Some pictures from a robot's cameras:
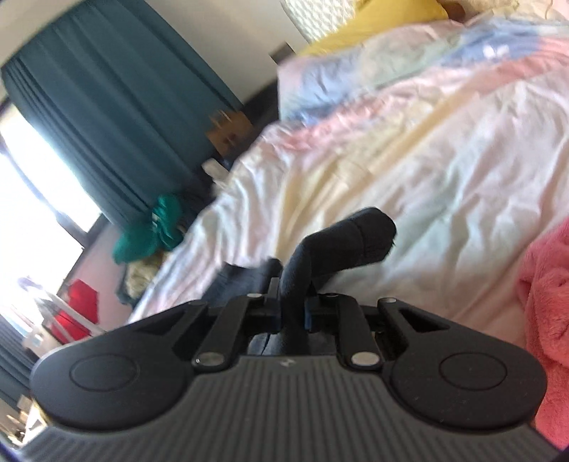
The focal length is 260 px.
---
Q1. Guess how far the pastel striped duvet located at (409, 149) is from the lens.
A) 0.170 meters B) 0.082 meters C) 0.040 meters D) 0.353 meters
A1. D) 0.353 meters

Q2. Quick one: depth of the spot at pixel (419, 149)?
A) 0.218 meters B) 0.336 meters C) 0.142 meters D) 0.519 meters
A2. B) 0.336 meters

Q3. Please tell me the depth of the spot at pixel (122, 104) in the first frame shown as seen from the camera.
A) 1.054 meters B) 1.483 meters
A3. B) 1.483 meters

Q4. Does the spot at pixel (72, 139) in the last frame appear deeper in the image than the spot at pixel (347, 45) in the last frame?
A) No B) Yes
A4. B) Yes

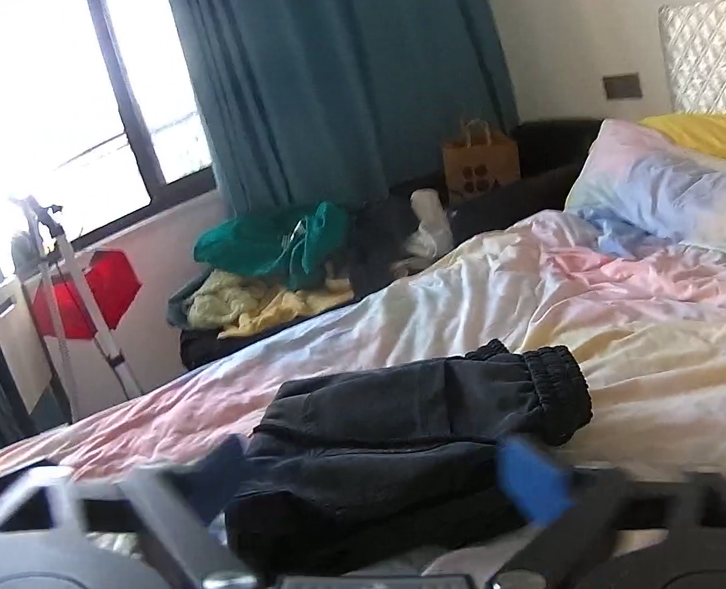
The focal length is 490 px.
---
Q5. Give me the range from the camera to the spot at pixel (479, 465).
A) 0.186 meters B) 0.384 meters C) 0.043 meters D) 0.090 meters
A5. B) 0.384 meters

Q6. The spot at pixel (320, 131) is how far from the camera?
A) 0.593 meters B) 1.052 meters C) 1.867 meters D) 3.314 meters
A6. C) 1.867 meters

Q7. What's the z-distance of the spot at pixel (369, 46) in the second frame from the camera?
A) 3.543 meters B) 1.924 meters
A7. B) 1.924 meters

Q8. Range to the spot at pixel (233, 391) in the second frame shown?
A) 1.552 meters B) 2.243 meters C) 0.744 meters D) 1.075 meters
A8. C) 0.744 meters

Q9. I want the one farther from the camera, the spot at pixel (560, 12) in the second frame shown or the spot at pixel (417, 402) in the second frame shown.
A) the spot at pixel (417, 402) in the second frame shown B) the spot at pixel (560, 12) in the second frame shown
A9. B) the spot at pixel (560, 12) in the second frame shown

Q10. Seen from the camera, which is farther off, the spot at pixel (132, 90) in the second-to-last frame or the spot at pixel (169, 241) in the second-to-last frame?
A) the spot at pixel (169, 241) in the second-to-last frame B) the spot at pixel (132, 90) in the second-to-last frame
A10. B) the spot at pixel (132, 90) in the second-to-last frame

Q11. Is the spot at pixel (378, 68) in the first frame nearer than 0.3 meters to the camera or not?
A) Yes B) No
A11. B) No

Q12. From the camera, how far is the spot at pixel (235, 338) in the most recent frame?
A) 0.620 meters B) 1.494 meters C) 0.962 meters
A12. B) 1.494 meters

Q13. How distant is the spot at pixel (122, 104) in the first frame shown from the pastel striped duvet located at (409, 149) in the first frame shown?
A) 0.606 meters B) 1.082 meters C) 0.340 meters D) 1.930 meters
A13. D) 1.930 meters

